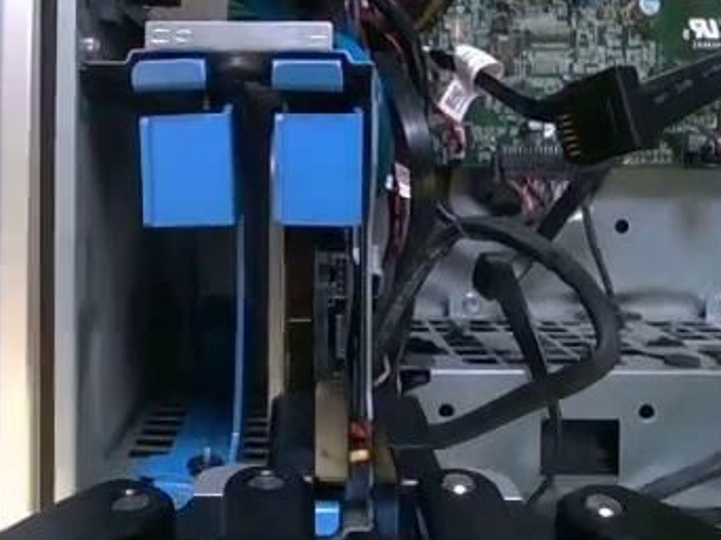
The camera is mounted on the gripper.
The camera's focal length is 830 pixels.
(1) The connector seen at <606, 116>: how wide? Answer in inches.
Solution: 0.6 inches
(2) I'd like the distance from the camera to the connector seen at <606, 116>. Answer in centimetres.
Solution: About 13.0 centimetres from the camera.
